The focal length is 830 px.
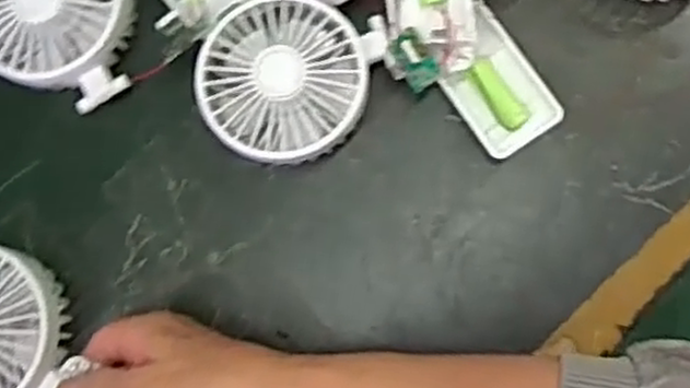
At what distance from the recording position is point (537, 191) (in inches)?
17.51

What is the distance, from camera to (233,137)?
1.409 ft

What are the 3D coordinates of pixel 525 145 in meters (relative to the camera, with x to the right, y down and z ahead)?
(0.098, -0.026, 0.442)

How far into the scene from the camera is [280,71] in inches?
16.79

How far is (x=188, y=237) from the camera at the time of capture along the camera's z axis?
1.523 ft

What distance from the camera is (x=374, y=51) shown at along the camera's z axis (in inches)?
17.16

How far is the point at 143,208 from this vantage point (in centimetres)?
46.8

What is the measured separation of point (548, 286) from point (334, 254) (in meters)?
0.117

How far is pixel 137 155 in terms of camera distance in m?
0.470

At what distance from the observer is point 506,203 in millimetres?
446

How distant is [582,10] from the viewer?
0.454 meters

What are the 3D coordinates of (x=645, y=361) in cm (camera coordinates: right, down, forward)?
(13.7, 7.6, 37.5)

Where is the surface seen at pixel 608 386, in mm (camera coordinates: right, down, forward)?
(118, 86, 370)

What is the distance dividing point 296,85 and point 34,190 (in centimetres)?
16.5

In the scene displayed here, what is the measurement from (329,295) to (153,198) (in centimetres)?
11.4

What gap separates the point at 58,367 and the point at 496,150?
25.4cm
